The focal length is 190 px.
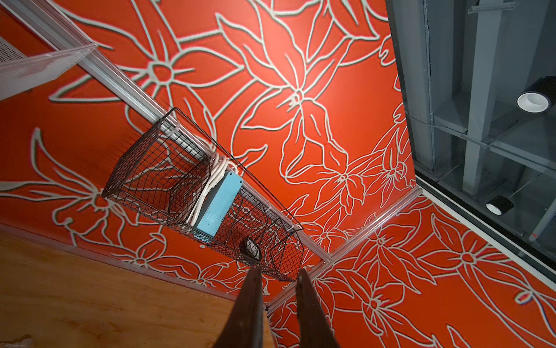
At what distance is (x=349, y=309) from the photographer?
847 mm

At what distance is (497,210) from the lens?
7.275 feet

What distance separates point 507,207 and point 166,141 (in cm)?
330.8

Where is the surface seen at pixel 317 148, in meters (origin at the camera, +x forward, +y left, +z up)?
(0.614, -0.115, 0.060)

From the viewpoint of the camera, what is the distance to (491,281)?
668mm

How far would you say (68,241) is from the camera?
48.3cm

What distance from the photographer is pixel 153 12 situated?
336 mm

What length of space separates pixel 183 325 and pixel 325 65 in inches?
31.29

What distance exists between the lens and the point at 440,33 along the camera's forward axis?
2192 millimetres

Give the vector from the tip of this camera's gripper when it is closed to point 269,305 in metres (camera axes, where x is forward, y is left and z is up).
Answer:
(-0.024, 0.004, 0.004)

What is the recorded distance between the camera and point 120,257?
564 millimetres

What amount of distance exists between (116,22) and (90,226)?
0.449 metres

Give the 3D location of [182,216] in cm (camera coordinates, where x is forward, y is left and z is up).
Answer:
(41.1, 20.8, -9.4)

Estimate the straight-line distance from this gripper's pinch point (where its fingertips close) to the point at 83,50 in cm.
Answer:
37.4

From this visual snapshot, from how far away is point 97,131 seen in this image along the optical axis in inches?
15.61

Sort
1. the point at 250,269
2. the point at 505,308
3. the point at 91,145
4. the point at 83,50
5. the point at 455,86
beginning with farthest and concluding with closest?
the point at 455,86, the point at 505,308, the point at 91,145, the point at 83,50, the point at 250,269

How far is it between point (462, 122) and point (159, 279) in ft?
11.447

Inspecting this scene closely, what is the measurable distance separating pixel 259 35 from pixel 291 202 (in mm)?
483

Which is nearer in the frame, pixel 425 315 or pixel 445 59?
pixel 425 315

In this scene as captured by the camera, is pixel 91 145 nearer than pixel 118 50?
No

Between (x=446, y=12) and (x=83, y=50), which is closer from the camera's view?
(x=83, y=50)

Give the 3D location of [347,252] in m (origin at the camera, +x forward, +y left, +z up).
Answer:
(0.979, -0.335, -0.393)

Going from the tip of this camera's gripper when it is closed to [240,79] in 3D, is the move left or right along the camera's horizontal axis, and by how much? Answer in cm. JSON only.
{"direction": "left", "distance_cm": 9.2}

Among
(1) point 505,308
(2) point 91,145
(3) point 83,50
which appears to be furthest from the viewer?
(1) point 505,308

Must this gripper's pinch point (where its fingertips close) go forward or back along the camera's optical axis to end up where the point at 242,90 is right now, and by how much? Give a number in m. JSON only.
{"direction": "forward", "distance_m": 0.355}

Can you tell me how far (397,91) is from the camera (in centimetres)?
60.5

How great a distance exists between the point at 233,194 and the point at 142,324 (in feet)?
1.289
